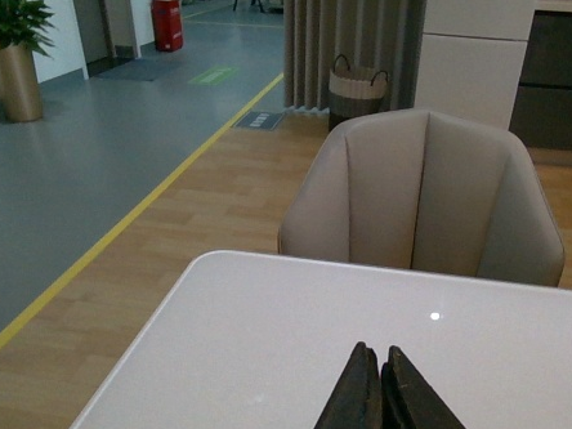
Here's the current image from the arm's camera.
Of pixel <137, 414> and pixel <293, 309>, which has the smaller depth? Answer: Pixel <137, 414>.
Of pixel <165, 374> and the chairs located at <421, 195>, which has the smaller depth? Answer: Pixel <165, 374>.
Of pixel <402, 240> and pixel <539, 217>, which has the smaller depth? Answer: Pixel <539, 217>.
How far apart, point to point, are pixel <402, 240> and the chairs located at <421, 195>? (Unit: centimetres) Answer: 9.0 centimetres.
Range to pixel <468, 135>? (Unit: centimetres) Answer: 86.9 centimetres.
